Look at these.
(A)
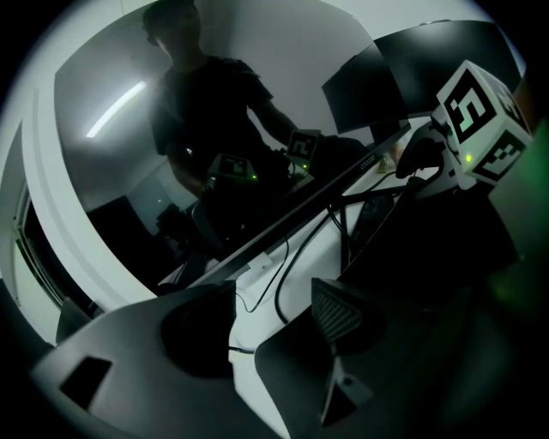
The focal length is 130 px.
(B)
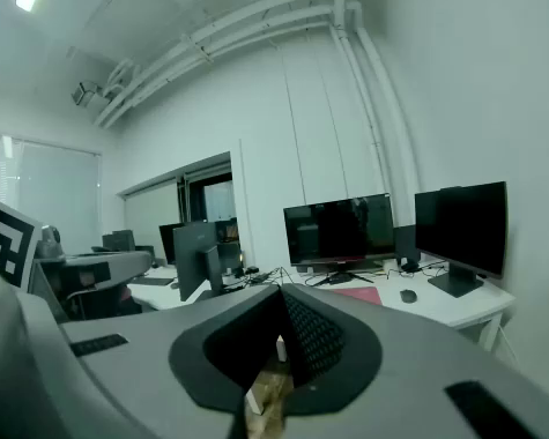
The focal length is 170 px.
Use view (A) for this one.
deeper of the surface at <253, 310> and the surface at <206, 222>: The surface at <253, 310>
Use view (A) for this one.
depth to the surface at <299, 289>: 18.7 cm
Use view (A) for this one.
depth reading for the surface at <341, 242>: 19.6 cm
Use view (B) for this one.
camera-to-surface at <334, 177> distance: 116.0 cm
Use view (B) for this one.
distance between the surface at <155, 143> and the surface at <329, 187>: 207.9 cm
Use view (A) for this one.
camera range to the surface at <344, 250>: 18.5 cm
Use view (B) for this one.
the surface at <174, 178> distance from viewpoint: 194.7 cm
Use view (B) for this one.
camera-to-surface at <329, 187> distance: 118.0 cm
